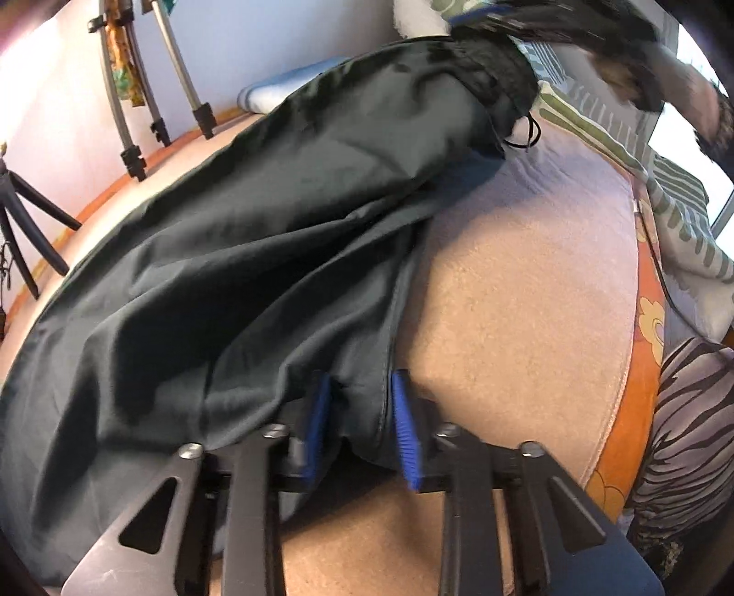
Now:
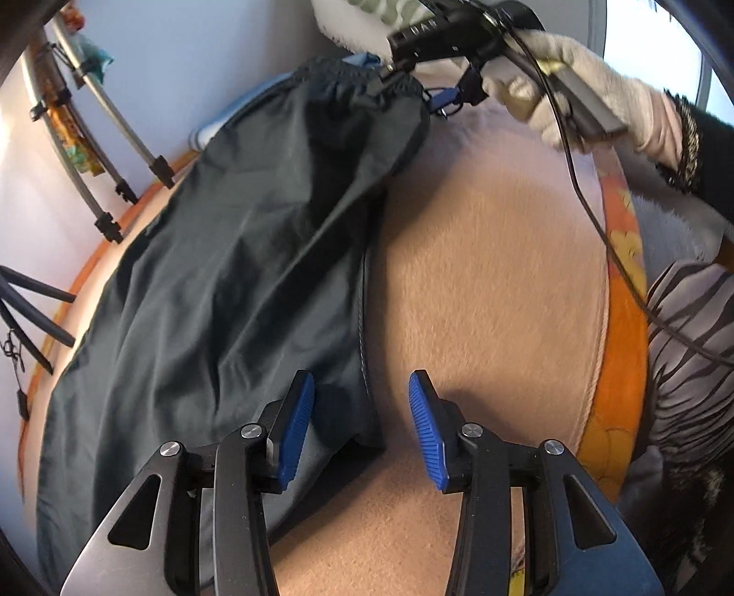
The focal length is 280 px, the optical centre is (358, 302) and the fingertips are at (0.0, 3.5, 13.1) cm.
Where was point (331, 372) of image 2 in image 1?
[349, 375]
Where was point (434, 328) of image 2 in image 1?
[471, 352]
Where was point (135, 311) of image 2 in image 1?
[145, 263]
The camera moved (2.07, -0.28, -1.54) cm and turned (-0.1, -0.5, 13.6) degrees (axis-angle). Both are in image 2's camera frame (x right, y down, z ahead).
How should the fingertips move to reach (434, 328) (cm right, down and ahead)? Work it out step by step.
In image 1: (471, 352)
Lens distortion: too large to triangulate
Depth ≈ 14.2 cm
Right of the camera = (x - centre x) * depth / focal length = (434 - 358) * 14.2 / 280 = 3.9 cm
Down from the camera = (y - centre y) * depth / focal length = (328 - 302) * 14.2 / 280 = 1.3 cm
Offset = (right, down, depth) - fingertips = (3.9, 1.3, 14.2) - (0.0, 3.5, 13.1) = (3.9, -2.2, 1.1) cm
Would closing now pinch that exact spot? no
